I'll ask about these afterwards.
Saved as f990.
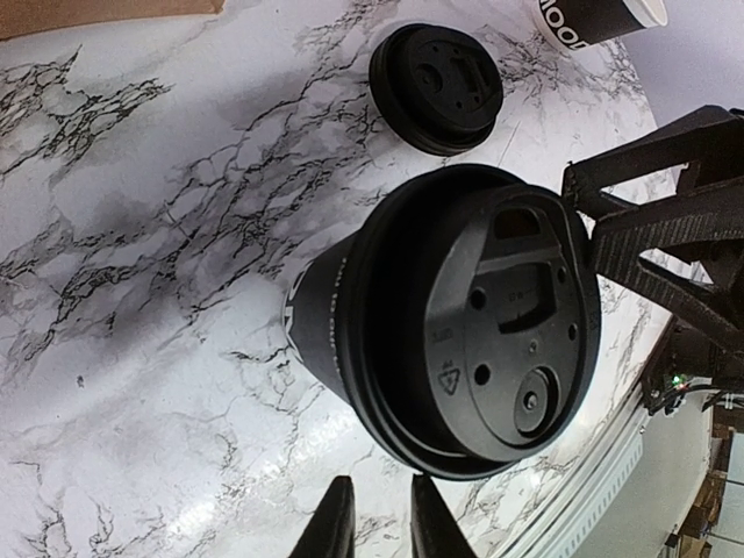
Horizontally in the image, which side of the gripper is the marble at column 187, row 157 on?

left

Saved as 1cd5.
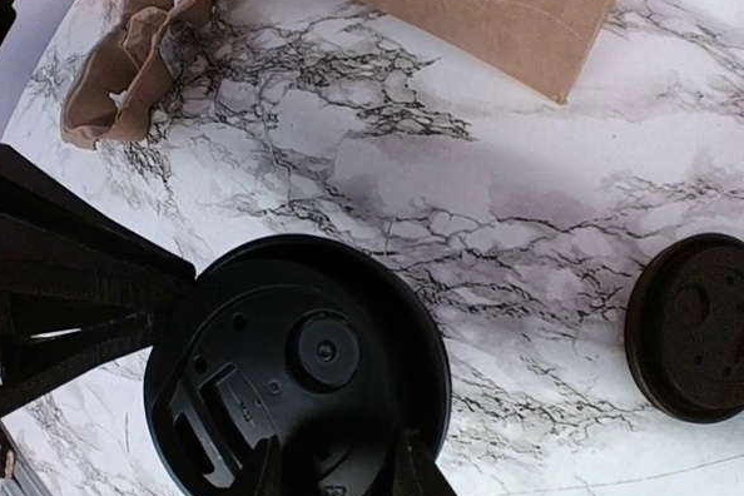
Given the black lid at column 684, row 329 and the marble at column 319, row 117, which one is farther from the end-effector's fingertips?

the marble

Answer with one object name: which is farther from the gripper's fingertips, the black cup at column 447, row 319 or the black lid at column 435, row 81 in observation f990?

the black lid

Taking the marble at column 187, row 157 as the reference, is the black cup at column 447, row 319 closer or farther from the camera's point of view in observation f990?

closer

